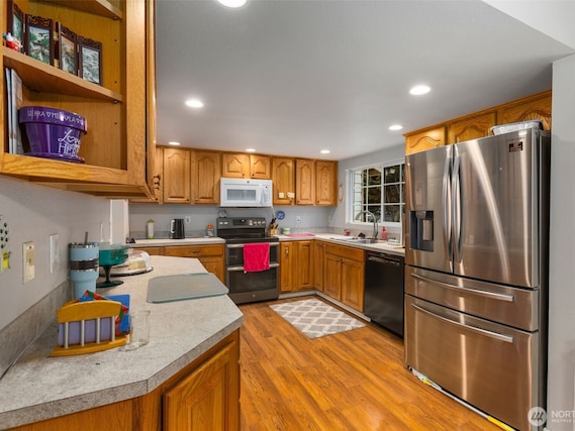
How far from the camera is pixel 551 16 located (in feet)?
4.60

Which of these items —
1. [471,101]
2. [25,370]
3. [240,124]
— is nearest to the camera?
[25,370]

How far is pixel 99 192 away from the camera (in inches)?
54.5

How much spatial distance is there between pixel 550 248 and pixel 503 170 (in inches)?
19.9

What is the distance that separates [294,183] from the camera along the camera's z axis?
15.4ft

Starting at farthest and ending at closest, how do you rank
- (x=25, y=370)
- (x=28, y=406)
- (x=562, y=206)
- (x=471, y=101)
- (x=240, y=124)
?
1. (x=240, y=124)
2. (x=471, y=101)
3. (x=562, y=206)
4. (x=25, y=370)
5. (x=28, y=406)

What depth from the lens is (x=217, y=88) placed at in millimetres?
2084

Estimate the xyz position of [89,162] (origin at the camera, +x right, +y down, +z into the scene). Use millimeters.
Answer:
(-620, -168, 950)

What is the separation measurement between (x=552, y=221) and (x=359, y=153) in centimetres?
295

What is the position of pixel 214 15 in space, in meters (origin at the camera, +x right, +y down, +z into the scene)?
(-0.32, -0.88, 1.32)

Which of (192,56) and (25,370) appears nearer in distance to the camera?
(25,370)

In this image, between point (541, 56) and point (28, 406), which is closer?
point (28, 406)

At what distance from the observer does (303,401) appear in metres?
1.98

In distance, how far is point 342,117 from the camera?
105 inches

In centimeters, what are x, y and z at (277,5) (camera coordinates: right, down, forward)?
(-4, -88, 124)

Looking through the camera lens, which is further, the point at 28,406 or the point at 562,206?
the point at 562,206

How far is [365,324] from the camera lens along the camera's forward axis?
10.8ft

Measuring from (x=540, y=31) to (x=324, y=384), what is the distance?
2443 mm

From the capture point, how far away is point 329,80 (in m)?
1.91

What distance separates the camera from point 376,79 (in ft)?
6.19

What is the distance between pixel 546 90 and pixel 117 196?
9.42 ft

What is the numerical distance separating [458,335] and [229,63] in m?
2.24

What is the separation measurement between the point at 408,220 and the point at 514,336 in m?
0.99
